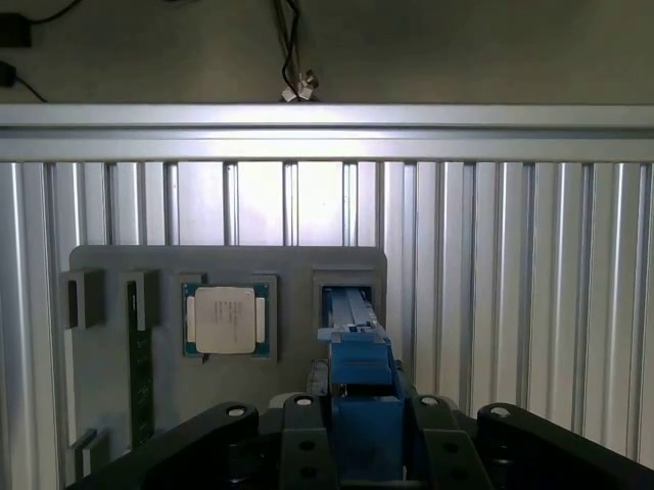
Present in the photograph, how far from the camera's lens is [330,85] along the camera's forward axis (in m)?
1.057

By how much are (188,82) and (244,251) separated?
962 mm

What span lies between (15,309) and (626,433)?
42.6 cm

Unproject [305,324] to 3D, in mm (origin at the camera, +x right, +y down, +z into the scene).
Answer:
(-14, 49, 264)

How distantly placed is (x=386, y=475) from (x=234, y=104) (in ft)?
0.752

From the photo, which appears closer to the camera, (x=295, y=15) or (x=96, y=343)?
(x=96, y=343)

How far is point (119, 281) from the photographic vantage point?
25.9 centimetres

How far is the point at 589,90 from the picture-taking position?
107.6 centimetres

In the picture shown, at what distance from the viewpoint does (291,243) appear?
0.876 ft

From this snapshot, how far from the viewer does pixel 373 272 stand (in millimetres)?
253

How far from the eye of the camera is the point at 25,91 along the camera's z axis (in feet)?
3.439

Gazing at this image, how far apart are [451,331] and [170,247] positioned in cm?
19.5

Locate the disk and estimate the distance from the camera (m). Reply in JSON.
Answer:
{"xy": [358, 371], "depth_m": 0.122}

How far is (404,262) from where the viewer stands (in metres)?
0.269

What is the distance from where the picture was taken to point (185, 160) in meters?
0.263

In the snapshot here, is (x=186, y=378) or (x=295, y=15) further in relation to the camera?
(x=295, y=15)

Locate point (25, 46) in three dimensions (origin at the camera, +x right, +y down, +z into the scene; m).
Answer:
(-0.788, -0.532, 1.041)

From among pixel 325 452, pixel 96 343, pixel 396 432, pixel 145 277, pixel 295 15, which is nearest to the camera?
pixel 325 452

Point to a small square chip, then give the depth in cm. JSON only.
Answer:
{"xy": [227, 319], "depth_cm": 24.8}
